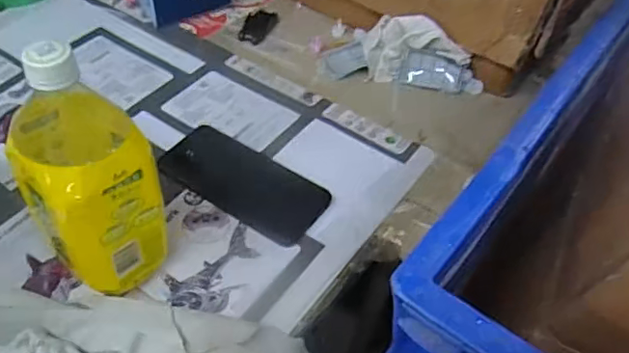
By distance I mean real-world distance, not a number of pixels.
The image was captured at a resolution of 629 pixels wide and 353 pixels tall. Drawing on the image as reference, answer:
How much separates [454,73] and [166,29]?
35.8cm

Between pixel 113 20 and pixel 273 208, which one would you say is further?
pixel 113 20

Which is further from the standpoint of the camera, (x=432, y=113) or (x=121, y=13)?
(x=121, y=13)

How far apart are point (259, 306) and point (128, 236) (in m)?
0.121

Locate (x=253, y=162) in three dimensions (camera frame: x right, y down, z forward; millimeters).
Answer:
(-62, -13, 531)

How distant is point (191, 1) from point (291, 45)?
0.460 feet

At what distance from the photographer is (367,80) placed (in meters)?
0.653

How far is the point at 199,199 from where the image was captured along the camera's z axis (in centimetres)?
50.3

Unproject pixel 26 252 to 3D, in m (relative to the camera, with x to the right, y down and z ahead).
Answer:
(-0.255, 0.066, 0.446)

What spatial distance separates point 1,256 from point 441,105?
1.583 feet

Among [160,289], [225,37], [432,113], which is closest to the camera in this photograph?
[160,289]

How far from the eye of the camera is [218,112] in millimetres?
592

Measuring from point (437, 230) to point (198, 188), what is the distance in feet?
0.773

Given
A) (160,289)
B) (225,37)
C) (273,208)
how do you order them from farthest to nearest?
(225,37) → (273,208) → (160,289)

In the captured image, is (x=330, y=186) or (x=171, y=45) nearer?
(x=330, y=186)

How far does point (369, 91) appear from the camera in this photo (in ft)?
2.113

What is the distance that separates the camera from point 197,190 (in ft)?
1.670

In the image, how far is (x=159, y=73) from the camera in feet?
2.071

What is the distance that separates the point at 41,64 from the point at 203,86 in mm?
322

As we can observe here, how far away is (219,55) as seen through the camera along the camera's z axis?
0.663m

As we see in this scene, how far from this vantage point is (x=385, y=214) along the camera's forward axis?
0.514m

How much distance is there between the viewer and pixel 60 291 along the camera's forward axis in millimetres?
421

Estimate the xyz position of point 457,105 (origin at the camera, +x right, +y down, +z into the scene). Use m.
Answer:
(0.158, -0.077, 0.640)
